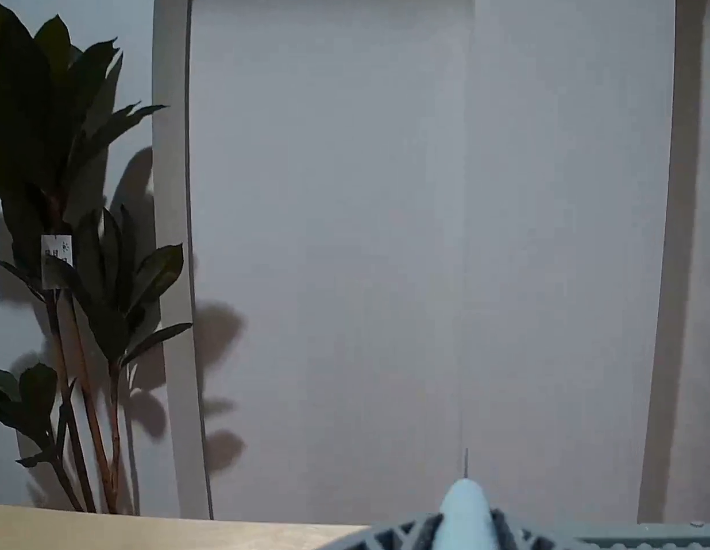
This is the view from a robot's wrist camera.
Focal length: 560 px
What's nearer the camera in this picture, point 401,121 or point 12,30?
point 12,30

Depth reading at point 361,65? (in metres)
1.60 metres

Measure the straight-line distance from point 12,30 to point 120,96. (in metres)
0.36 metres

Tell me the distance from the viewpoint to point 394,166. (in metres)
1.60 metres

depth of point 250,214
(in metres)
1.68 metres

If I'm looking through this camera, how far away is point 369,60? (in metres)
1.60 metres

